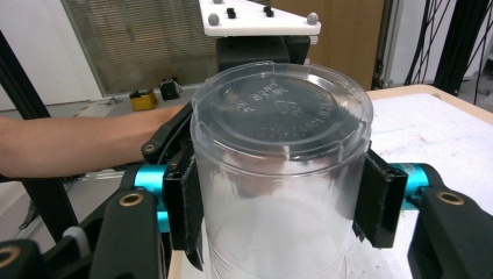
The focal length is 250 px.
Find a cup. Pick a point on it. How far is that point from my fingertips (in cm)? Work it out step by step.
Where the fingertips would meet: at (266, 153), depth ≈ 11.2 cm
Cup: at (279, 174), depth ≈ 6.7 cm
Forward = object depth − fingertip depth = 6.7 − 11.2 = -4.5 cm
Right of the fingertips ≈ 0.0 cm
Down from the fingertips ≈ 0.3 cm
Straight-line distance = √(forward² + right² + down²) = √((-4.5)² + 0.0² + 0.3²) = 4.5 cm
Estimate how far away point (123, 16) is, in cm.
217.2
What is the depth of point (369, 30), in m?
1.725
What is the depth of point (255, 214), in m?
0.075
